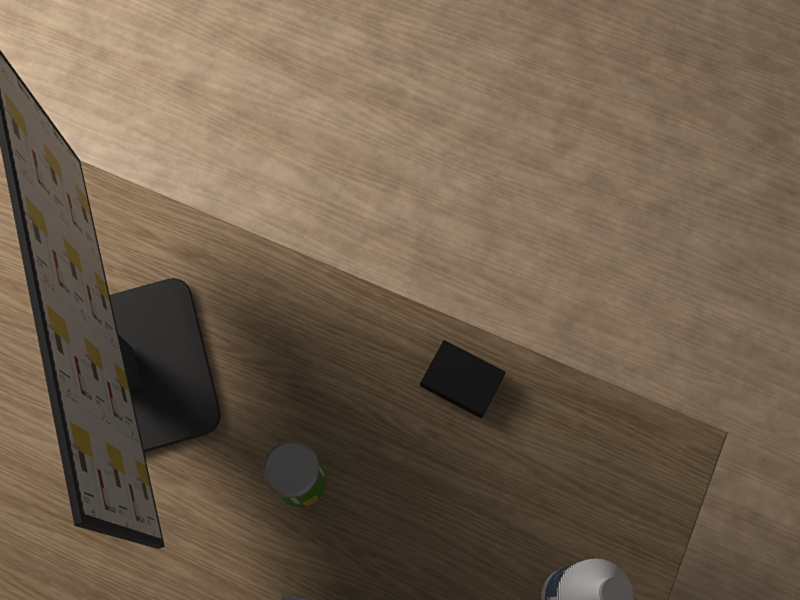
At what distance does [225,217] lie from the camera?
6.980 feet

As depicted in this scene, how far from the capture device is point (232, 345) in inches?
54.89

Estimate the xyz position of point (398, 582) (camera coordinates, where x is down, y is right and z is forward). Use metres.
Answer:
(0.351, -0.002, 1.303)

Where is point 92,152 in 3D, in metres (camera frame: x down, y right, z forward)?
(-0.306, -0.638, 2.173)

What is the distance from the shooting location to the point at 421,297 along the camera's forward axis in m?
2.07

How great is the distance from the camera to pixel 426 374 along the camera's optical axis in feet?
4.44

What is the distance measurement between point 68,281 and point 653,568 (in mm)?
779

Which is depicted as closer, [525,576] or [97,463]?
[97,463]

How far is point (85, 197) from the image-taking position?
129.6cm

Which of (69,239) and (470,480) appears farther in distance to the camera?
(470,480)

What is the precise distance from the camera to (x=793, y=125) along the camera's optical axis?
2.17 meters

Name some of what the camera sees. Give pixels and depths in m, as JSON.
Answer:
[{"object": "monitor", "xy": [92, 337], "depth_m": 1.122}, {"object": "box", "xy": [462, 379], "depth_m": 1.351}]

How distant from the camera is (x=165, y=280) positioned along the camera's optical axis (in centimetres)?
141.1

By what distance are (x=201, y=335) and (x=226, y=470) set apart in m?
0.18

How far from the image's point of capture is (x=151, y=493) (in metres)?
1.20

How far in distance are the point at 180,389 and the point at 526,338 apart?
0.86 meters

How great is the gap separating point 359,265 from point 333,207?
13.6 centimetres

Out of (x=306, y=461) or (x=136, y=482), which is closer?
(x=136, y=482)
